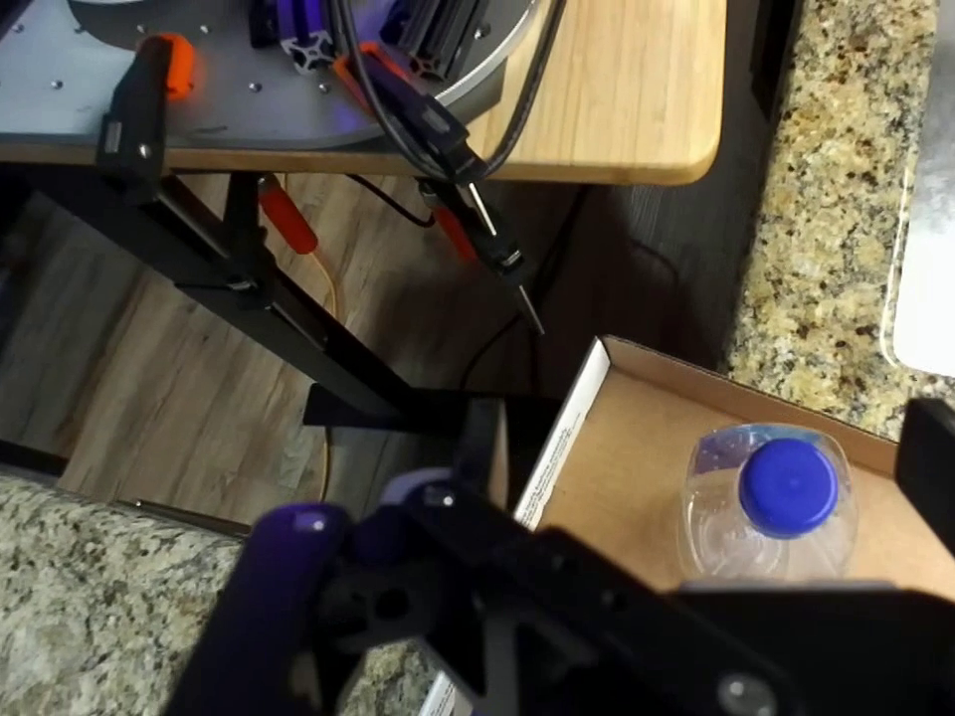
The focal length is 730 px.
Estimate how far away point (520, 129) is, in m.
0.381
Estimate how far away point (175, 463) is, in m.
1.379
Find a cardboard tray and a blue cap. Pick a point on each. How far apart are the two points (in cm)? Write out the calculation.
Cardboard tray: at (644, 404), depth ~ 43.2 cm
Blue cap: at (790, 473), depth ~ 23.6 cm
Offset in the image plane ~ 3.0 cm
Depth offset = 43.2 - 23.6 = 19.6 cm
Distance = sqrt(offset in the image plane**2 + depth offset**2) = sqrt(3.0**2 + 19.6**2) = 19.8 cm
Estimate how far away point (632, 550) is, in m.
0.405
